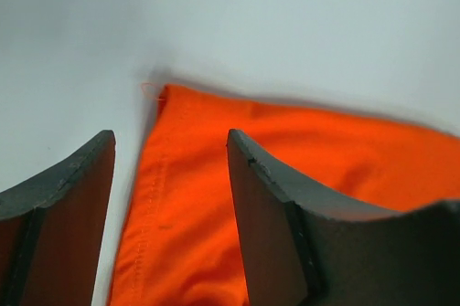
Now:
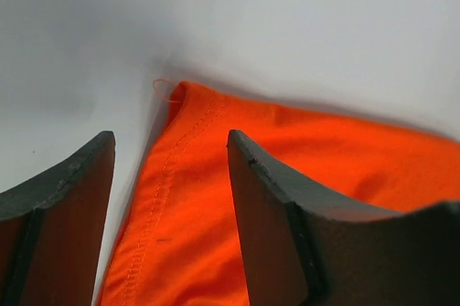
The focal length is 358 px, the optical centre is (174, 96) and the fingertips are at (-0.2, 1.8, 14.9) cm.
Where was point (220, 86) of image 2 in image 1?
[200, 86]
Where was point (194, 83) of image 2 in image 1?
[177, 85]
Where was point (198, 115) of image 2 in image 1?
[183, 112]
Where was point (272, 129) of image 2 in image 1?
[250, 123]
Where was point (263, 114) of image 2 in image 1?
[240, 110]
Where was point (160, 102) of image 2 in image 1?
[149, 101]
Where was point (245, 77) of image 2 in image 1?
[221, 78]
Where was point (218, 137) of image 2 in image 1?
[202, 130]
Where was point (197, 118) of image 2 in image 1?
[182, 114]
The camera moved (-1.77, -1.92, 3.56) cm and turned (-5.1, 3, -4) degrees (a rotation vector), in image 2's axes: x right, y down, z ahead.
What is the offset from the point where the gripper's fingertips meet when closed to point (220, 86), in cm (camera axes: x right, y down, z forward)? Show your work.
Same point in image 1: (200, 86)
Lens distortion: small
With the camera's turn undone = (200, 86) rotated by (5.1, -3, 4) degrees = (183, 55)
Parallax in x = 183 - 220 = -37 px
Pixels from centre = 183 - 174 = 9 px
Depth = (focal length * move right - pixels from centre * move ahead) / parallax = (358 * (-1.77) - 9 * 3.56) / (-37) = (-633.66 - 32.04) / (-37) = -665.7 / (-37) = 18.0 cm
Right of the camera = (x - centre x) * depth / focal length = (220 - 174) * 18.0 / 358 = 2.3 cm
Down from the camera = (y - centre y) * depth / focal length = (86 - 96) * 18.0 / 358 = -0.5 cm
From the fingertips = (right, down, depth) - fingertips = (2.3, -0.5, 18.0) - (-0.2, 1.8, 14.9) = (2.5, -2.3, 3.1) cm
Between the fingers? no
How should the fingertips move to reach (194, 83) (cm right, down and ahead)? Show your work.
Same point in image 1: (177, 85)
Lens distortion: small
With the camera's turn undone = (177, 85) rotated by (5.1, -3, 4) degrees = (160, 53)
Parallax in x = 160 - 194 = -34 px
Pixels from centre = 160 - 174 = -14 px
Depth = (focal length * move right - pixels from centre * move ahead) / parallax = (358 * (-1.77) - (-14) * 3.56) / (-34) = (-633.66 - (-49.84)) / (-34) = -583.82 / (-34) = 17.2 cm
Right of the camera = (x - centre x) * depth / focal length = (194 - 174) * 17.2 / 358 = 1.0 cm
Down from the camera = (y - centre y) * depth / focal length = (83 - 96) * 17.2 / 358 = -0.6 cm
From the fingertips = (right, down, depth) - fingertips = (1.0, -0.6, 17.2) - (-0.2, 1.8, 14.9) = (1.2, -2.4, 2.3) cm
Between the fingers? no
